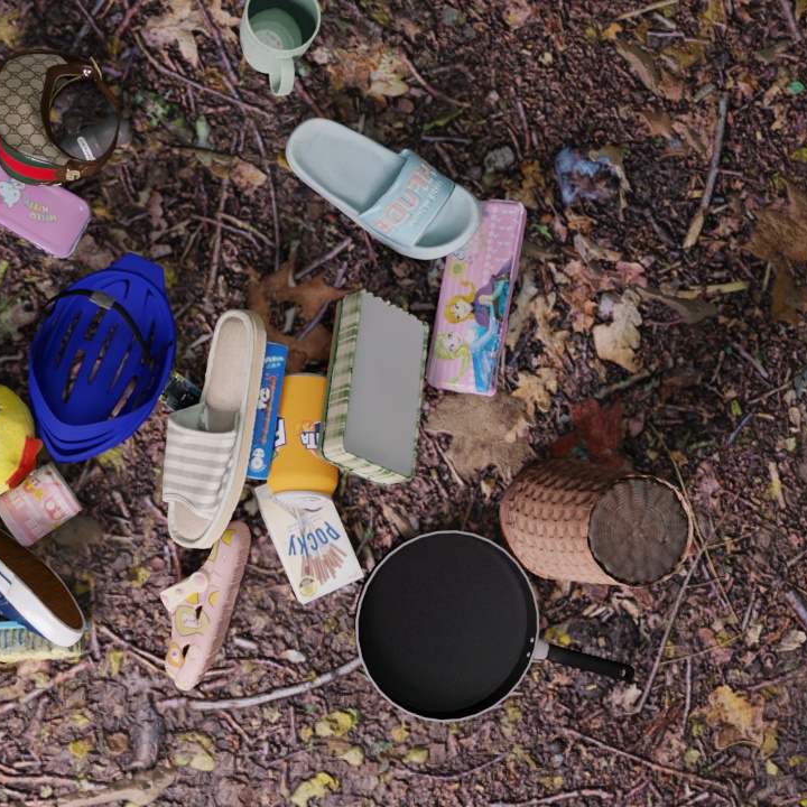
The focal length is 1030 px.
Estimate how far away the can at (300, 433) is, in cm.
116.5
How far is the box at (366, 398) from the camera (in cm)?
116.2
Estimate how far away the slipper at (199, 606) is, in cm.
116.7
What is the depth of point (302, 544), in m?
1.196
